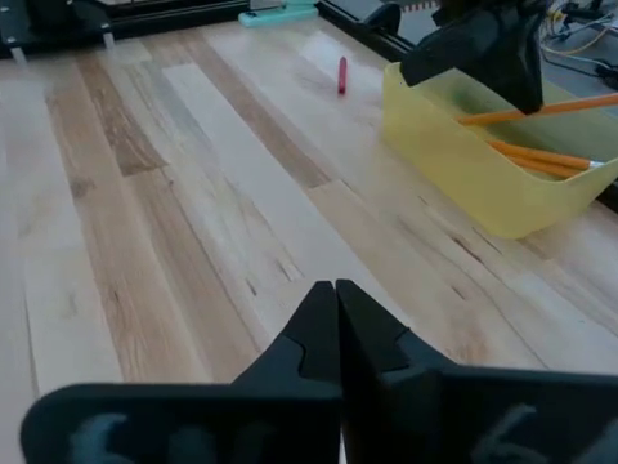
Of the spot at pixel x=231, y=273 and the spot at pixel x=290, y=364, the one in front from the camera's view is the spot at pixel x=290, y=364.
In camera coordinates, the spot at pixel x=537, y=192 has a depth of 29.4 centimeters.
From the viewpoint of this photo, the yellow bin at x=510, y=168 is 30.1 centimeters away.
From the lens, the spot at pixel x=312, y=253 is about 31.5 centimeters away.
The direct distance between the yellow bin at x=510, y=168 and the spot at pixel x=94, y=215 works out to 31.4 centimeters.
Taking depth into account, the spot at pixel x=537, y=192 and the spot at pixel x=312, y=253 are 16.1 centimeters apart.
The spot at pixel x=94, y=215 is at a depth of 32.3 centimeters.
The spot at pixel x=319, y=23 has a depth from the camera of 62.1 centimeters.
